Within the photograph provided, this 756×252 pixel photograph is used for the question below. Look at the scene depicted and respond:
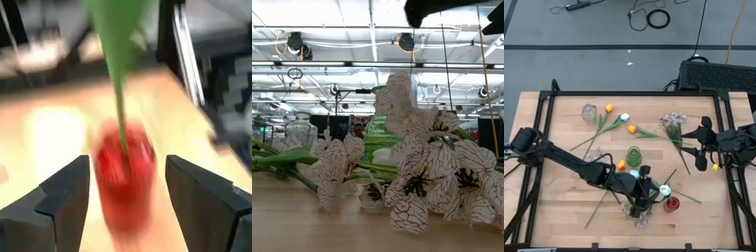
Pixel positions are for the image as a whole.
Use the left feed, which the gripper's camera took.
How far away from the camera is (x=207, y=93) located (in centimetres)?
55.8

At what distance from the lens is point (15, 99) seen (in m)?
0.425

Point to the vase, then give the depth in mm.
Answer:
[122,174], 183 mm

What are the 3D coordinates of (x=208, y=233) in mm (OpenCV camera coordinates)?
(24, 31, 72)

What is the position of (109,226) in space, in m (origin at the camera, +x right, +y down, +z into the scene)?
(-0.018, 0.109, 0.259)

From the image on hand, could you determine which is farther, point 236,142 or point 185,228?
point 236,142

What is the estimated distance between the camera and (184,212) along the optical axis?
0.289 feet

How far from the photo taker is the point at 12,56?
1.715ft

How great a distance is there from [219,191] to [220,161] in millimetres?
269

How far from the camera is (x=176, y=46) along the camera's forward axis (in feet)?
1.413

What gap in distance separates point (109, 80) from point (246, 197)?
0.409m

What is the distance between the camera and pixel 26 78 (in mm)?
436

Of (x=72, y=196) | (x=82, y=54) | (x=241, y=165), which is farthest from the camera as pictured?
(x=82, y=54)

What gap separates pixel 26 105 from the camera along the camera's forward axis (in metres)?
0.412

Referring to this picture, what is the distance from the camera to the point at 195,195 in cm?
7.9

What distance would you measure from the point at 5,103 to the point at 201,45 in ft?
1.304

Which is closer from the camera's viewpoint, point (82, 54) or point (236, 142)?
point (236, 142)

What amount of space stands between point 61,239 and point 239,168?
29.8cm
